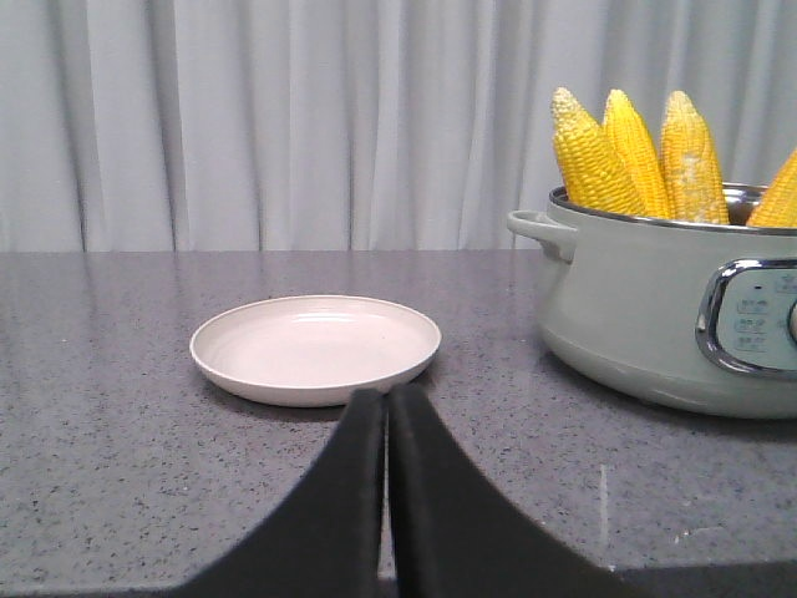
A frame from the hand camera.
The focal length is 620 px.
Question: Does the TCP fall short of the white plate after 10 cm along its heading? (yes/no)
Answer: yes

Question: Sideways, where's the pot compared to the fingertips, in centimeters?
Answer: right by 18.4

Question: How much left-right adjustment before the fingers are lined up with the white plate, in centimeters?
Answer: left by 6.5

